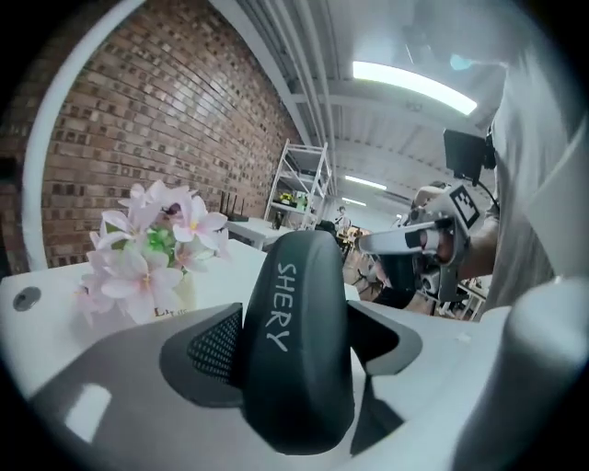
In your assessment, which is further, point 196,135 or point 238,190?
point 238,190

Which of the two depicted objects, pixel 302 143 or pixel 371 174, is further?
pixel 371 174

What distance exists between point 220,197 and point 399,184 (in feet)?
16.29

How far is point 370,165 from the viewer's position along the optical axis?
341.8 cm

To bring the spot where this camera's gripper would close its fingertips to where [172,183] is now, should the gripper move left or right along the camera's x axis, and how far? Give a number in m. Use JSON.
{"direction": "left", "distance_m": 0.817}

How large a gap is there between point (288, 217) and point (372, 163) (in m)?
2.77

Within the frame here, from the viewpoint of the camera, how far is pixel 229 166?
1138 millimetres

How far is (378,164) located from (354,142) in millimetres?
1021

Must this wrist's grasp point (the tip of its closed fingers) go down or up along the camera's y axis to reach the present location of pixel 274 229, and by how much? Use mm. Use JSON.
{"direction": "up", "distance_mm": 97}

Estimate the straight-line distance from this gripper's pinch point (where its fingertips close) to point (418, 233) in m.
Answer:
0.15

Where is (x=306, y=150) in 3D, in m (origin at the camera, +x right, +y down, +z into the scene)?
(0.175, -1.194, 1.799)

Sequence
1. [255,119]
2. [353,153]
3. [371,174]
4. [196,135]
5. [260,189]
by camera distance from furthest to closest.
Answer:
[371,174], [353,153], [260,189], [255,119], [196,135]

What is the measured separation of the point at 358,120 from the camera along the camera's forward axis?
2.00 meters

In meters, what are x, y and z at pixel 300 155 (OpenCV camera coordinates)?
(0.090, -1.225, 1.977)

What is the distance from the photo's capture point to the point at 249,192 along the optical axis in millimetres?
1545

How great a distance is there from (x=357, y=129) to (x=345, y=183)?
2456 millimetres

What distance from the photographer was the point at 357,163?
361.1 cm

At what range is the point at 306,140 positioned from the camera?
2.51 m

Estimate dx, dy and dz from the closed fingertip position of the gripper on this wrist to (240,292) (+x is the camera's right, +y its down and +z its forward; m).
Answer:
(-0.139, 0.088, 0.200)

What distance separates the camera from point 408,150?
2.15 meters

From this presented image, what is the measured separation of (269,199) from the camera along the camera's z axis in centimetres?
194.5

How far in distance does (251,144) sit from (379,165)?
3479 mm

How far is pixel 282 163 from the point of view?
186.2 cm

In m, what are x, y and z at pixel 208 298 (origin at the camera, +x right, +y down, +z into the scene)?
(-0.181, 0.136, 0.250)

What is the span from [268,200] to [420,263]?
1.98 metres

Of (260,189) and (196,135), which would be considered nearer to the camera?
(196,135)

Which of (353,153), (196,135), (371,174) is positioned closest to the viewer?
(196,135)
